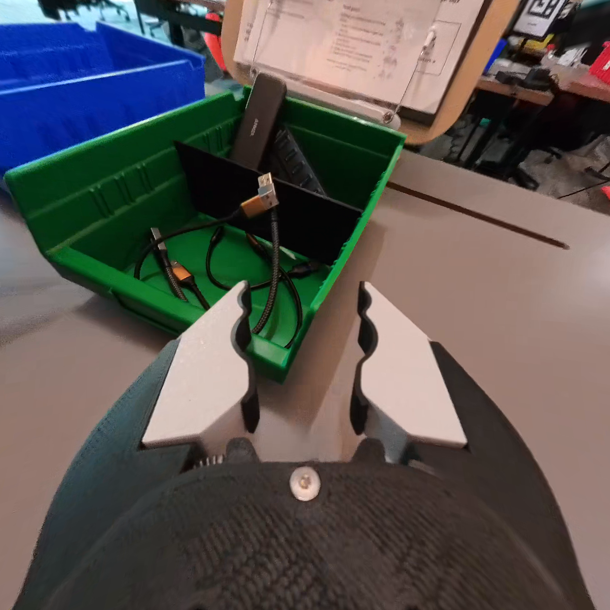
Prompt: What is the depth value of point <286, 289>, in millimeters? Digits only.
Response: 266

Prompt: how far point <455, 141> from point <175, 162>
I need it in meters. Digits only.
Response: 3.330

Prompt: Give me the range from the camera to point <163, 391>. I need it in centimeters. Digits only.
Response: 7.2

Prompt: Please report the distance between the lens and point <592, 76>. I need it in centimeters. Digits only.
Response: 119.2

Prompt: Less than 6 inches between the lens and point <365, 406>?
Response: yes

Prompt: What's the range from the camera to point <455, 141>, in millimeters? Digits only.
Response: 2665

